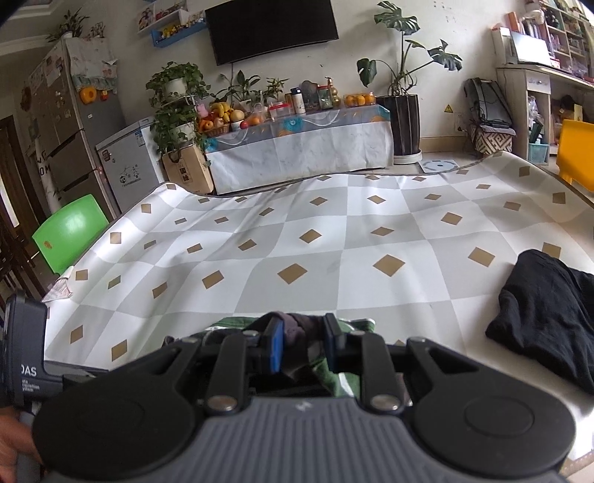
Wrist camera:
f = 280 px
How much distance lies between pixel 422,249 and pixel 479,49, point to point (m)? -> ~2.086 m
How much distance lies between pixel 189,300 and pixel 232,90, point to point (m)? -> ~1.809 m
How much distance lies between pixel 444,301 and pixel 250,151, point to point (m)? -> ~1.644 m
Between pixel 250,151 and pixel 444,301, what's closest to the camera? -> Pixel 444,301
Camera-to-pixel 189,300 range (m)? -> ~0.499 m
